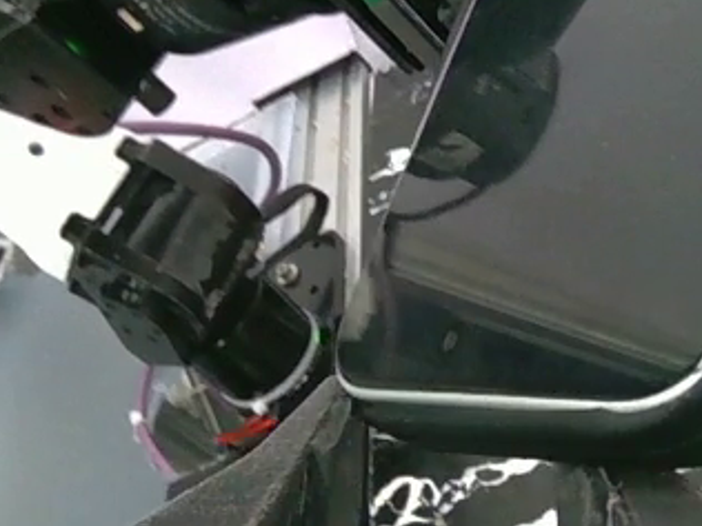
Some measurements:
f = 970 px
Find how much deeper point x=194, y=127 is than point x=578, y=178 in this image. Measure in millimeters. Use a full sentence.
Along the optical axis, point x=194, y=127 is offset behind point x=578, y=178 by 649 mm.
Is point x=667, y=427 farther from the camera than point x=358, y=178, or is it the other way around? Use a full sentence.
Depth comparison of point x=667, y=427 and point x=358, y=178: the farther is point x=358, y=178.
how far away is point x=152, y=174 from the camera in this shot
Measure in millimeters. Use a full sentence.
The z-distance from the camera to point x=152, y=174 is 456 mm.
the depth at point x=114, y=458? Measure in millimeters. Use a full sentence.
From the look of it, point x=114, y=458 is 602 mm from the camera.
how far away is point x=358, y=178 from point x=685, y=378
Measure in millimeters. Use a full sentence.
The distance from point x=685, y=378 to point x=358, y=178 is 559 mm.
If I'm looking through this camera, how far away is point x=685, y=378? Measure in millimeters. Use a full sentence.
The range from the camera to point x=685, y=378 is 89 mm.
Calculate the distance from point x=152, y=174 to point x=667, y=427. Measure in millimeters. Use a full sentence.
The distance separating point x=152, y=174 and point x=667, y=427 is roughly 389 mm.
